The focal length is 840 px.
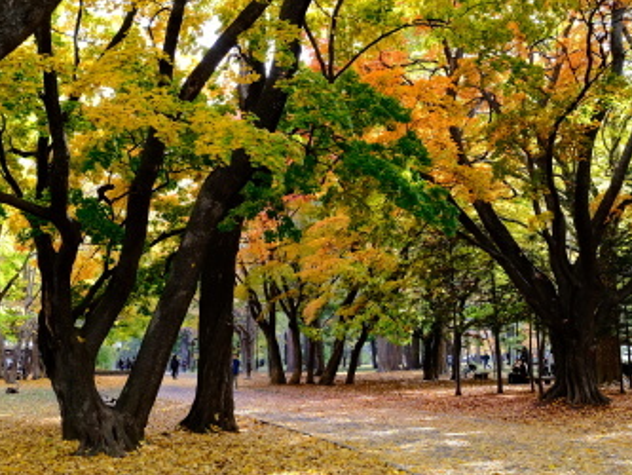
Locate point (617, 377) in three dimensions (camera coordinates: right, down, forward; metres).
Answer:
(9.02, 4.21, 27.27)

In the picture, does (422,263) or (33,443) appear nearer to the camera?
(33,443)

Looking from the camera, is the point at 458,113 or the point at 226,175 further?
the point at 458,113

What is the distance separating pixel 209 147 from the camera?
913cm

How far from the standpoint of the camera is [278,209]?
1291 cm

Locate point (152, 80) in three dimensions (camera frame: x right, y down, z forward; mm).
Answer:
(-1936, -1861, 9769)

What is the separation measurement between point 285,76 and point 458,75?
559 cm

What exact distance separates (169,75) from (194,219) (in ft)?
7.07

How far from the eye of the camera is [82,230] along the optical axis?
459 inches

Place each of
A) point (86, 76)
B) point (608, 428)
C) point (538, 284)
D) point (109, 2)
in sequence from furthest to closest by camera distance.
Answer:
point (538, 284)
point (608, 428)
point (109, 2)
point (86, 76)

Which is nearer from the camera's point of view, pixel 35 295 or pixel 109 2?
pixel 109 2

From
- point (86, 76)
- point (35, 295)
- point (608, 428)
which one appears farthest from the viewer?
point (35, 295)

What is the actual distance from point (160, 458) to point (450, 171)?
8.89 meters

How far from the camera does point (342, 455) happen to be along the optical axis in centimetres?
1178

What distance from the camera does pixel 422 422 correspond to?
689 inches

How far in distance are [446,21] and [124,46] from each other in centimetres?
493

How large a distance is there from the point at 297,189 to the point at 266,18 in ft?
9.09

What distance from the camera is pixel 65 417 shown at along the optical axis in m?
11.7

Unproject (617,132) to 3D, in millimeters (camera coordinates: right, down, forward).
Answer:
(7325, -2618, 21911)

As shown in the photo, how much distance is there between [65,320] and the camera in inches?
453

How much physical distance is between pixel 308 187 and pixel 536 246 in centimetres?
1868

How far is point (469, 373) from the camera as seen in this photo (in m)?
46.6

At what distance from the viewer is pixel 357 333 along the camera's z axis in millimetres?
34730
